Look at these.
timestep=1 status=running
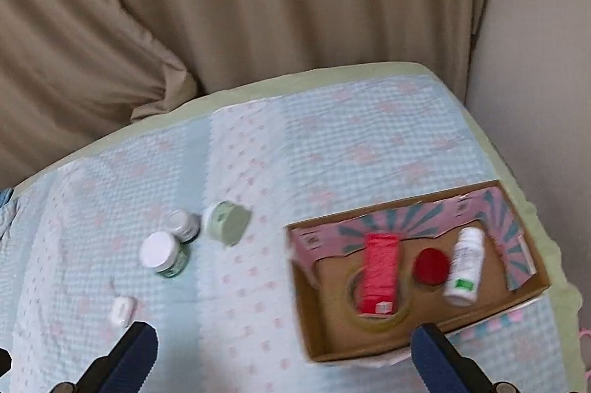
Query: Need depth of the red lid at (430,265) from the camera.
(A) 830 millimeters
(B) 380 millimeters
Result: B
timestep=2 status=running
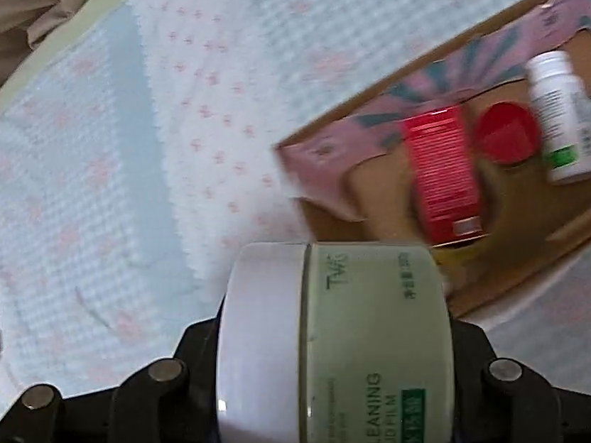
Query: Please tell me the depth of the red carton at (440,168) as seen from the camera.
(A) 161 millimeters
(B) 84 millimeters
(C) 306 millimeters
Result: C
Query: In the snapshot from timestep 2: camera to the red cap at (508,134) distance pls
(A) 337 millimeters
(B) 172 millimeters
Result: A
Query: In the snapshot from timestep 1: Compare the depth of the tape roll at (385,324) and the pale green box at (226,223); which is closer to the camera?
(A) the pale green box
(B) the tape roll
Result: B
